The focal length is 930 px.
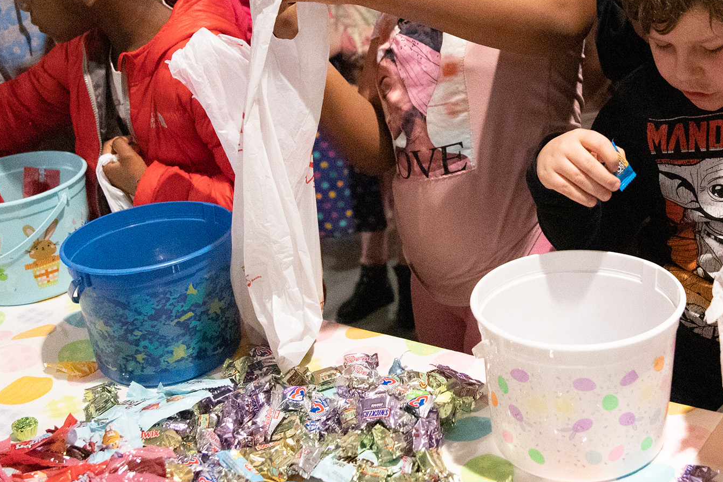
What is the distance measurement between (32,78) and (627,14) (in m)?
1.29

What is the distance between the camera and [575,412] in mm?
1073

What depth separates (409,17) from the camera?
132cm

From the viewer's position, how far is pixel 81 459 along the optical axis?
4.40 ft

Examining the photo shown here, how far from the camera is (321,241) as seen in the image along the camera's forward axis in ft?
11.7

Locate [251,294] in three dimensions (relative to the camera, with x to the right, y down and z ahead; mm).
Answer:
(-154, 74, 1414)

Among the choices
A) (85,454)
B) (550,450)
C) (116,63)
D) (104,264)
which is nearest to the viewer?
(550,450)

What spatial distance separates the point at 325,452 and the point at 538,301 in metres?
0.34

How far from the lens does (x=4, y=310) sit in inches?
70.7

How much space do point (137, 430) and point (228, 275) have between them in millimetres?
255

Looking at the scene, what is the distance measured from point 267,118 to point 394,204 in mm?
420

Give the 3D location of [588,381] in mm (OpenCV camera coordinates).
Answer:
(257, 156, 1050)

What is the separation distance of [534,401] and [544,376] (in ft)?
0.13

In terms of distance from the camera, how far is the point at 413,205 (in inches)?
64.4

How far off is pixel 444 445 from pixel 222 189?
703 millimetres

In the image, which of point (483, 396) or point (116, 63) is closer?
point (483, 396)

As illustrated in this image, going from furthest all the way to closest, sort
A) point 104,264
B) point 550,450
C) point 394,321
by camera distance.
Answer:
point 394,321 > point 104,264 > point 550,450

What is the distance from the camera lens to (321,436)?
126 cm

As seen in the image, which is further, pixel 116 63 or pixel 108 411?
pixel 116 63

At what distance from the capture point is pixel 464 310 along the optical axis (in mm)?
1789

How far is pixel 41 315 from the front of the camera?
1755 mm

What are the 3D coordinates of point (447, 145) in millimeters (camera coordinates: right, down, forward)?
(147, -163, 1569)

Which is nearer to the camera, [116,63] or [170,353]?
[170,353]
